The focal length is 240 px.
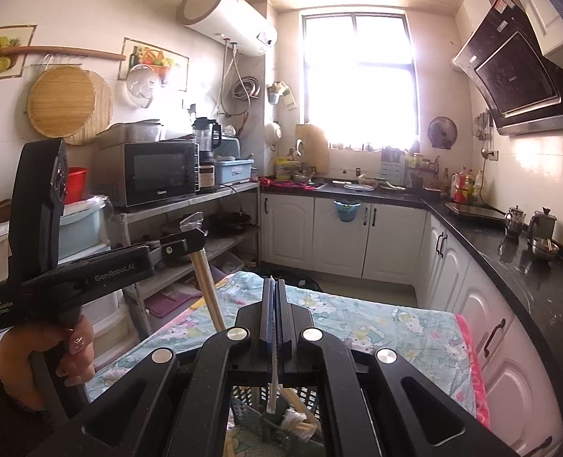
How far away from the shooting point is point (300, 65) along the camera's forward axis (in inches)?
76.80

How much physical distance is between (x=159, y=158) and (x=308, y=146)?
148.7 centimetres

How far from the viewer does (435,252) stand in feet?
3.782

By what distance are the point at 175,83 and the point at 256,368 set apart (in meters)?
1.720

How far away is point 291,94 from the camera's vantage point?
2.039 meters

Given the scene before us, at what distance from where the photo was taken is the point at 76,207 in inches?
22.99

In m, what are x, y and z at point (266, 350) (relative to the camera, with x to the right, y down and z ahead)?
(-0.005, 0.042, 0.074)

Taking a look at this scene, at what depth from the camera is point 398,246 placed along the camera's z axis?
1.550m

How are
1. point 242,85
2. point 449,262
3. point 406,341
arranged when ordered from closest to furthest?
point 406,341 < point 449,262 < point 242,85

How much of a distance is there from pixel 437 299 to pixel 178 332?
1.164 metres

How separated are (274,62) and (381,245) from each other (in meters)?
1.918

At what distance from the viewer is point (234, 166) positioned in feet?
5.123

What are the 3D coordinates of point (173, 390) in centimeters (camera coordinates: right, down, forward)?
(-3.3, 5.1, 5.7)

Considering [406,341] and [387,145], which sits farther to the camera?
[387,145]

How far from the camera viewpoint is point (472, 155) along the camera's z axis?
1526mm

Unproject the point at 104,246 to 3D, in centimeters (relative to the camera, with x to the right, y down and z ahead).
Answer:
(-67.3, 7.1, 72.7)

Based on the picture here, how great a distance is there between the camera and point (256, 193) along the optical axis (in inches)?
70.69

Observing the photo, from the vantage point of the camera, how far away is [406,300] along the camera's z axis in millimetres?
1460

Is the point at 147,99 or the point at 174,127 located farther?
the point at 174,127

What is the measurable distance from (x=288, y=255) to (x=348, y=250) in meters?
0.481

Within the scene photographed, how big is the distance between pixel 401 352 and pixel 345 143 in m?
1.972

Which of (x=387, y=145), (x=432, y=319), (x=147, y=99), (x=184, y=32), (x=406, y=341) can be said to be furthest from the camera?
(x=387, y=145)
